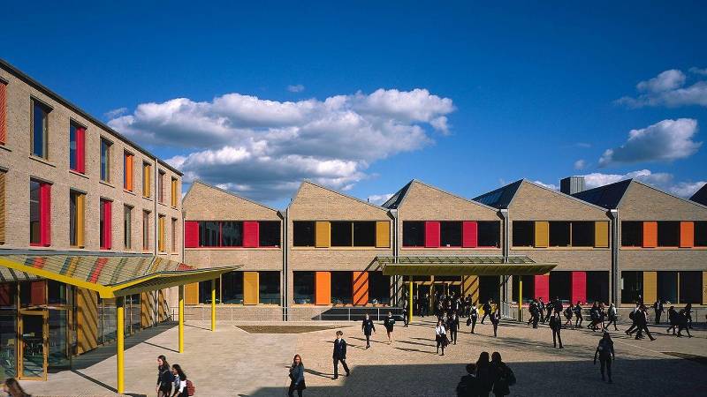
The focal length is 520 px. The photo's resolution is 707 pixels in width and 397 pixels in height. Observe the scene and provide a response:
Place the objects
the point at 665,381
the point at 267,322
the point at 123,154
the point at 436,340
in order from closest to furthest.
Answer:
the point at 665,381 → the point at 436,340 → the point at 123,154 → the point at 267,322

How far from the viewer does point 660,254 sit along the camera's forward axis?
3425cm

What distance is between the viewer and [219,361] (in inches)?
792

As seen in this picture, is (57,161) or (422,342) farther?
(422,342)

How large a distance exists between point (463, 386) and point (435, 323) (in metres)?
19.2

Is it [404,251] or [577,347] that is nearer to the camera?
[577,347]

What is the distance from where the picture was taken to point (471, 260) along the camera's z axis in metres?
32.4

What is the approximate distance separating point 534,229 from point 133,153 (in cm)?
2506

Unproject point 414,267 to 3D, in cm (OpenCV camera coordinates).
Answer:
(352, 403, 3036)

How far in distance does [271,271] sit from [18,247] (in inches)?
704

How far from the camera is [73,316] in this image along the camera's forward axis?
67.8 feet

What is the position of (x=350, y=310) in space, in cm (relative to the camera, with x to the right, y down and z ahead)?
(-20, 724, 3353)

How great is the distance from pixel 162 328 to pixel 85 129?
11.9m

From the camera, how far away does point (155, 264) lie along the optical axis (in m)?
23.7

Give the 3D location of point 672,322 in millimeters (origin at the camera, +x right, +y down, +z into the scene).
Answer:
(16344, 6370, 26781)

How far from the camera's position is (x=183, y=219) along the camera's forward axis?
34688mm

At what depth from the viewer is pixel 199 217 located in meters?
34.6

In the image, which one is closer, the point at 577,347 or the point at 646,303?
the point at 577,347

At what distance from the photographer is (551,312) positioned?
31.2 metres

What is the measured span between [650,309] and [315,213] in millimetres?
22740

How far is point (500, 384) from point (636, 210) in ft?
90.1

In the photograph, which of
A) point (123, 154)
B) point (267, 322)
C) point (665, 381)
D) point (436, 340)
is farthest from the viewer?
point (267, 322)

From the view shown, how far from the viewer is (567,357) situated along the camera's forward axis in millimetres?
20938
